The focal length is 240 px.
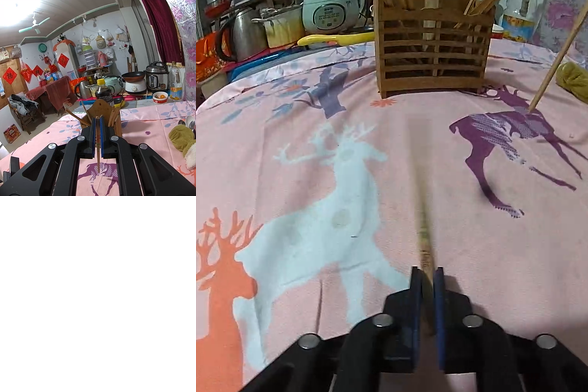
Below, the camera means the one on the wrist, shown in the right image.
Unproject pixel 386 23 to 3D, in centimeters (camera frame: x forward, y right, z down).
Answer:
(22.0, -1.5, -19.7)

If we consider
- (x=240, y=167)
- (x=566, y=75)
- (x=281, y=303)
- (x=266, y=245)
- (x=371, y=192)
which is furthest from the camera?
(x=566, y=75)

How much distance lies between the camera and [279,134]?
0.764ft

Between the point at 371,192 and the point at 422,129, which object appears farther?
the point at 422,129

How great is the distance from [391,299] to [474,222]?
0.271 feet

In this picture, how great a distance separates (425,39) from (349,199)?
21.5 centimetres

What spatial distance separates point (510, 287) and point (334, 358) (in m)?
0.101

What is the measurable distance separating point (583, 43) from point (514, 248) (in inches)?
29.89

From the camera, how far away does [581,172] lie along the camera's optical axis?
181mm

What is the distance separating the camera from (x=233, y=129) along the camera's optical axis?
264 mm

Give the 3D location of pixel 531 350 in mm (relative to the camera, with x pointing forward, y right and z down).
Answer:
(55, 44, 50)

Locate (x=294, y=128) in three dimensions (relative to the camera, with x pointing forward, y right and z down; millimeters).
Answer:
(239, -108, -74)

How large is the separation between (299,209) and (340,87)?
224 mm

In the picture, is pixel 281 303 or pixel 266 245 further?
pixel 266 245

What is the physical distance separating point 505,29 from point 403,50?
61.4 cm

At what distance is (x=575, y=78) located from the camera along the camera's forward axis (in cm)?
30.0

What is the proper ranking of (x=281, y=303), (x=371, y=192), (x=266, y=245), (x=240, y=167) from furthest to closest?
(x=240, y=167) → (x=371, y=192) → (x=266, y=245) → (x=281, y=303)

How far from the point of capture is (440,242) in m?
0.140

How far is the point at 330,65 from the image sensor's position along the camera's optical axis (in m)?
0.401

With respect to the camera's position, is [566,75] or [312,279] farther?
[566,75]

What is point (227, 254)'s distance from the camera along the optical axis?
0.451 feet

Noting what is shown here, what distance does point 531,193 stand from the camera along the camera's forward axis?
6.45 inches

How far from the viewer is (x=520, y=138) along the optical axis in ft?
0.706
